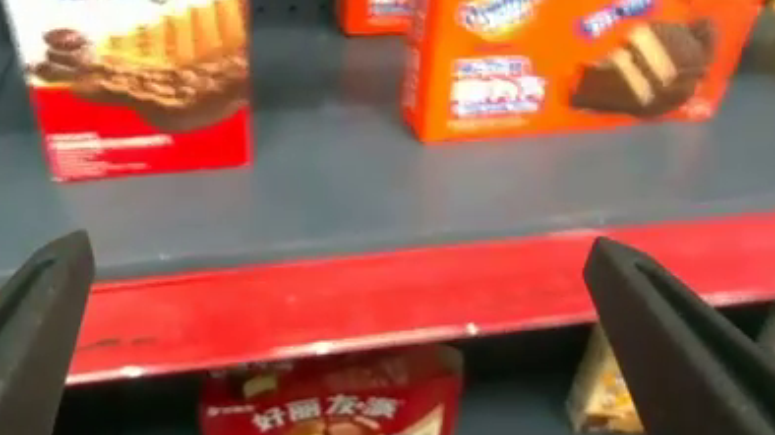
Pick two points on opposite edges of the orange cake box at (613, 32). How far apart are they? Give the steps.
Physical span ≈ 17.8 cm
Opposite edges: (410, 32), (750, 32)
Span in pixels = 750 - 410 = 340 px
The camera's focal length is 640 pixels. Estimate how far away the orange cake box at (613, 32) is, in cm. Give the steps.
Depth = focal length * physical span / span in pixels = 640 * 17.8 / 340 = 33.5 cm
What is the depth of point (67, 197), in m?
0.303
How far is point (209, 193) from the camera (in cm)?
30.3
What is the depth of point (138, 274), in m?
0.264
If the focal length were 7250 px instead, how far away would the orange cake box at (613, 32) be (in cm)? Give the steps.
Depth = focal length * physical span / span in pixels = 7250 * 17.8 / 340 = 379.6 cm
